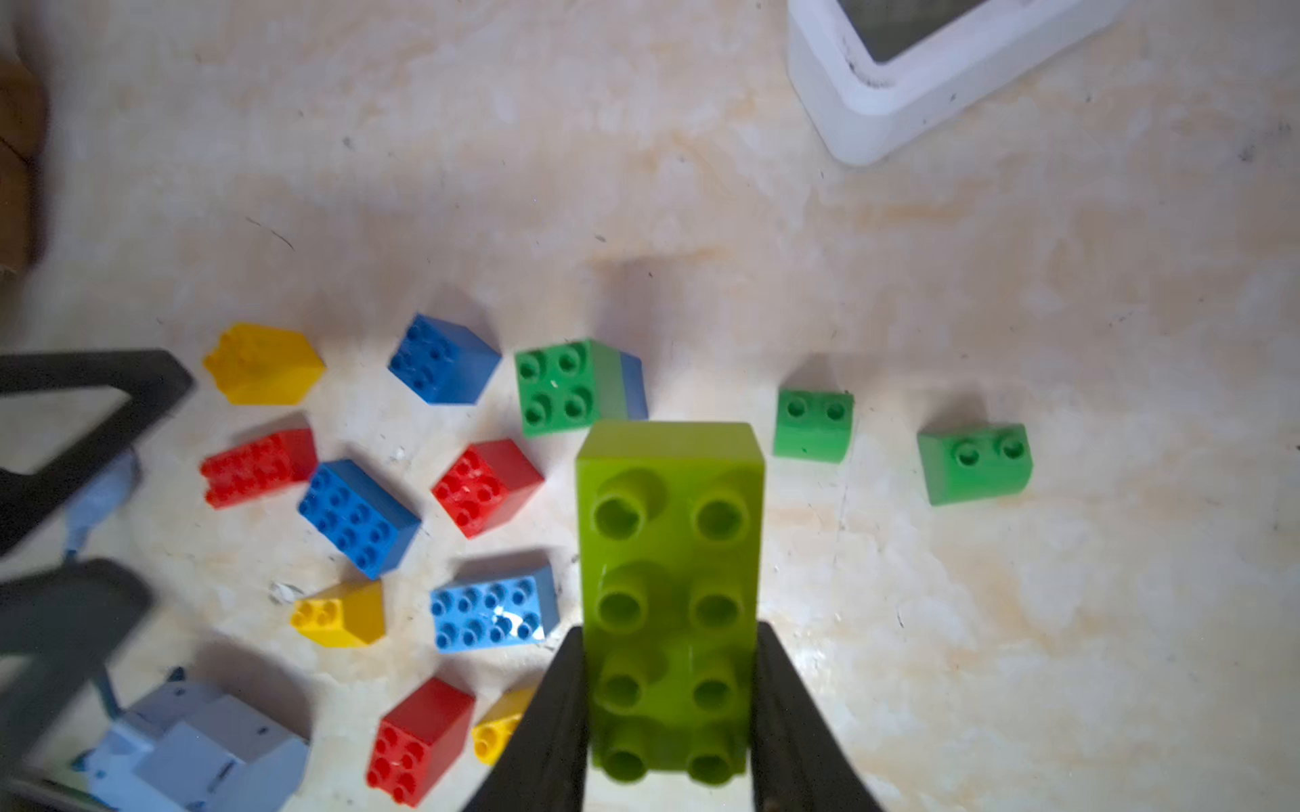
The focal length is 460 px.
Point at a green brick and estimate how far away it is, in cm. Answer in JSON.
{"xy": [977, 463], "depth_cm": 18.1}
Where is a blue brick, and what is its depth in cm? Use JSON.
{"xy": [444, 362], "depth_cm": 22.5}
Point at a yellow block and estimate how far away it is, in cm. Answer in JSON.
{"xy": [264, 365], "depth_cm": 25.1}
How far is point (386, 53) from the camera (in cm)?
28.3
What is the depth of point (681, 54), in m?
0.24
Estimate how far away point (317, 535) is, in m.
0.29
